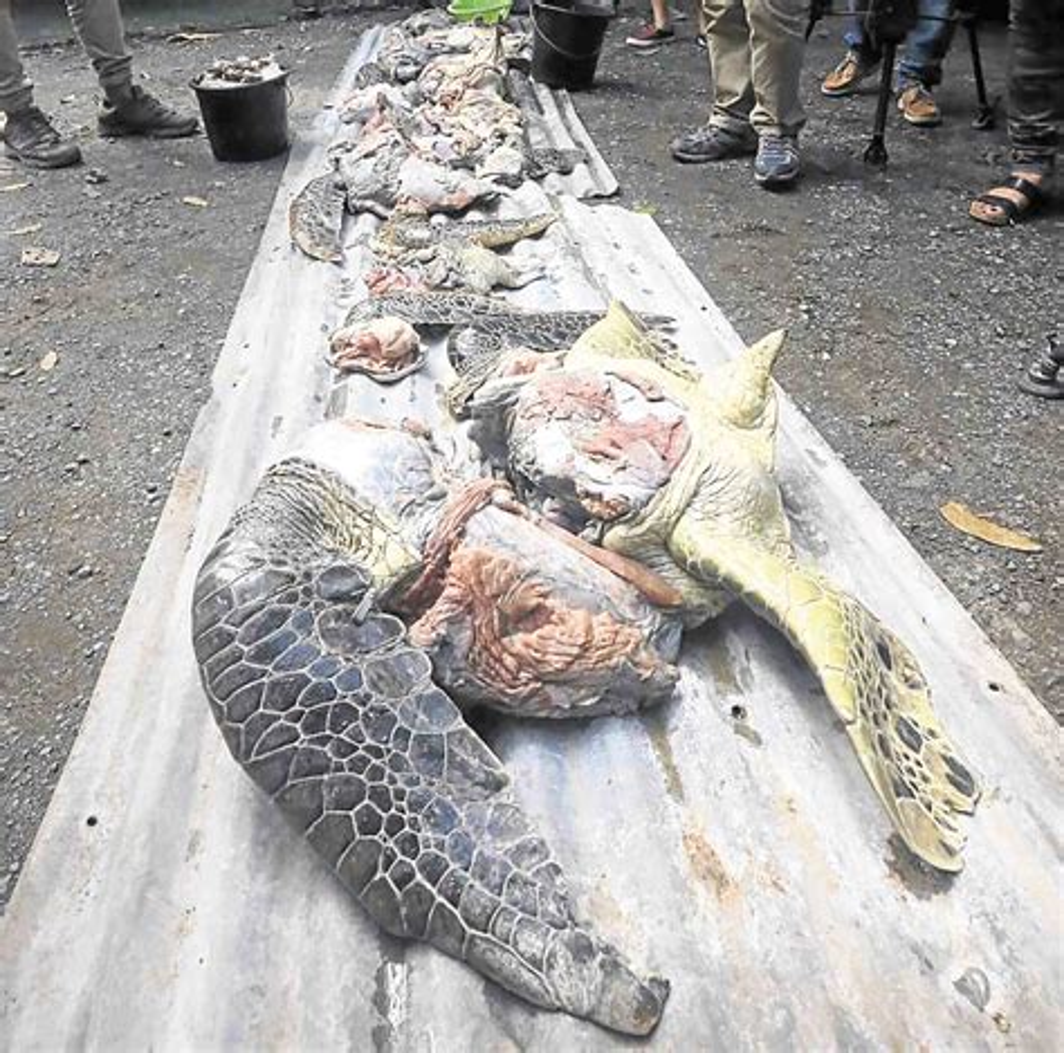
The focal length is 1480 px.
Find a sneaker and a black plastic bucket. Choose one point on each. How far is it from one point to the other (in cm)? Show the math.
Sneaker: at (142, 117), depth ≈ 441.3 cm
Black plastic bucket: at (245, 120), depth ≈ 398.2 cm
Difference across the image ≈ 40.9 cm
Depth difference = 441.3 − 398.2 = 43.1 cm
Straight-line distance = √(difference across the image² + depth difference²) = √(40.9² + 43.1²) = 59.4 cm
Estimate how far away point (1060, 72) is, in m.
3.513
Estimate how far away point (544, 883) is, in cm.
197.3
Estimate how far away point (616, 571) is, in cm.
216.6
